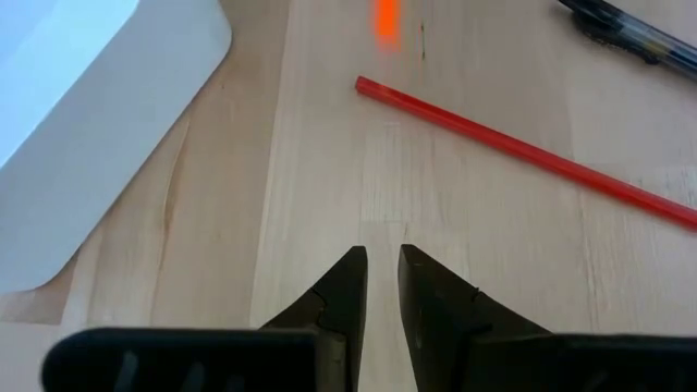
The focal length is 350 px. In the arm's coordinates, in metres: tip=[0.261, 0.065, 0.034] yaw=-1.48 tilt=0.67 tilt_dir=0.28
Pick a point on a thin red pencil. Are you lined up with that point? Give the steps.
Thin red pencil: pixel (659, 206)
Where the gripper would land if it went straight down: (391, 275)
Error right in the picture ≈ 0.111 m
Error up in the picture ≈ 0.026 m
Picture right, in the arm's axes = (cos(yaw), sin(yaw)) = (cos(-1.48), sin(-1.48)) = (0.091, -0.996)
Picture up, in the arm's axes = (-sin(yaw), cos(yaw)) = (0.996, 0.091)
Move = error right × picture right + error up × picture up = 0.111 × (0.091, -0.996) + 0.026 × (0.996, 0.091) = (0.036, -0.108) m
Target = tip + move = (0.261, 0.065) + (0.036, -0.108) = (0.297, -0.043) m
Length of the move = √(0.036² + (-0.108)²) = 0.114 m
Lined up (within 0.02 m)? 0.114 ≥ 0.02, so no
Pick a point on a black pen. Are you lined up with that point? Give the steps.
Black pen: pixel (606, 23)
Where the gripper would land if it went straight down: (391, 275)
Error right in the picture ≈ 0.104 m
Error up in the picture ≈ 0.112 m
Picture right, in the arm's axes = (cos(yaw), sin(yaw)) = (cos(-1.48), sin(-1.48)) = (0.091, -0.996)
Picture up, in the arm's axes = (-sin(yaw), cos(yaw)) = (0.996, 0.091)
Move = error right × picture right + error up × picture up = 0.104 × (0.091, -0.996) + 0.112 × (0.996, 0.091) = (0.121, -0.093) m
Target = tip + move = (0.261, 0.065) + (0.121, -0.093) = (0.382, -0.028) m
Length of the move = √(0.121² + (-0.093)²) = 0.153 m
Lined up (within 0.02 m)? 0.153 ≥ 0.02, so no
